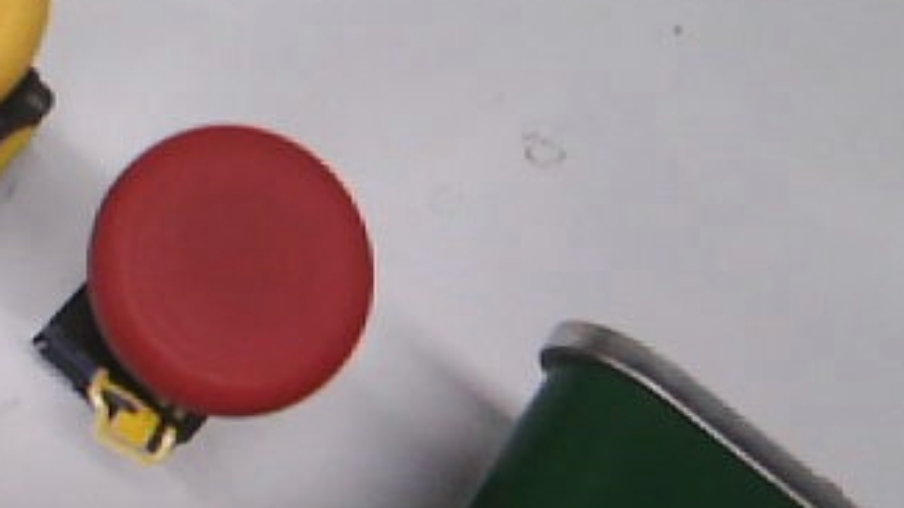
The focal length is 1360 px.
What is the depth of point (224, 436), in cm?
25.1
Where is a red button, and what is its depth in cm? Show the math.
Location: (232, 252)
Edge pixels: (231, 127), (231, 414)
Apparent size = 414 - 127 = 287 px
Actual size ~ 3.8 cm
Depth = focal length * actual size / apparent size = 1360 * 3.8 / 287 = 18.0 cm
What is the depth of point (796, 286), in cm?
28.1
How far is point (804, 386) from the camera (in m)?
0.279
